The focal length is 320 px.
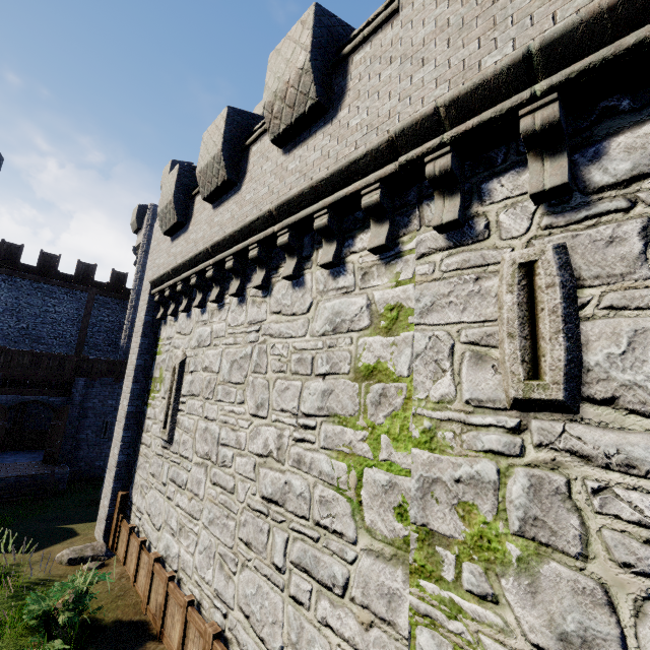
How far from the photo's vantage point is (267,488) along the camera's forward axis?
5430 mm

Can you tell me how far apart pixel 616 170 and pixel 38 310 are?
27.2 m

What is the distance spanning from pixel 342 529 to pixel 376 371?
2082 mm

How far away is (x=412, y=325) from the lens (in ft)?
13.2

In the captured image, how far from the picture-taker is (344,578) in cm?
404

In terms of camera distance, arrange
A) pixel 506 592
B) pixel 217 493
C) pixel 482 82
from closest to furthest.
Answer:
pixel 506 592 < pixel 482 82 < pixel 217 493

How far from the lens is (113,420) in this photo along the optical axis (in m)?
16.8

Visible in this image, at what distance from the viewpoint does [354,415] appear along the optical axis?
441 cm

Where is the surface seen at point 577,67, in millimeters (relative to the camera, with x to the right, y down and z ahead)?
(2184, -2228, 2812)

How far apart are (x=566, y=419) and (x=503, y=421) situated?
498 millimetres

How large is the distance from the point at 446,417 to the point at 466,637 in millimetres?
1923

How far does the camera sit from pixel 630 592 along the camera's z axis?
2305 millimetres

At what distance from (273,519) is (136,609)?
17.4ft

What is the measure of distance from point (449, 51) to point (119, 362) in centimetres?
1896

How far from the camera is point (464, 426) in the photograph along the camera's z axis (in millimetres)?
3330

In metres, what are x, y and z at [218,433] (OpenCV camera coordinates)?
(-2.26, 2.31, 6.93)

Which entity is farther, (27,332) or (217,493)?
(27,332)

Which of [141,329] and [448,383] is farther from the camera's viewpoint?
[141,329]

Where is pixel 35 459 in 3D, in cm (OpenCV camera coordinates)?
(-1379, 640, 1545)

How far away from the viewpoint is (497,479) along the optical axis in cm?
303

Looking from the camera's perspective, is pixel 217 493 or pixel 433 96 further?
pixel 217 493

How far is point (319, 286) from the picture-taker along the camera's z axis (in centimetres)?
547

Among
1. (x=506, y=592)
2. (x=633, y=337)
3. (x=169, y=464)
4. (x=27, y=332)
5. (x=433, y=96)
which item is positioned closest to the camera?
(x=633, y=337)
